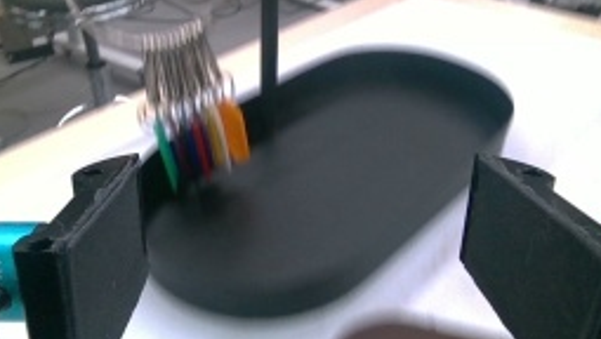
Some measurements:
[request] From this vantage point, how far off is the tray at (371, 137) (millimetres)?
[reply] Roughly 385 mm from the viewpoint.
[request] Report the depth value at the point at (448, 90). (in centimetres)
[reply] The depth is 42.5 cm.
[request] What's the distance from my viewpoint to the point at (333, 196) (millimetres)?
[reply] 331 mm, roughly.
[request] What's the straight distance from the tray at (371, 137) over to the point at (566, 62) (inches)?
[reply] Approximately 9.1 in.
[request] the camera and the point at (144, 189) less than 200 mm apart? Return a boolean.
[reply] false
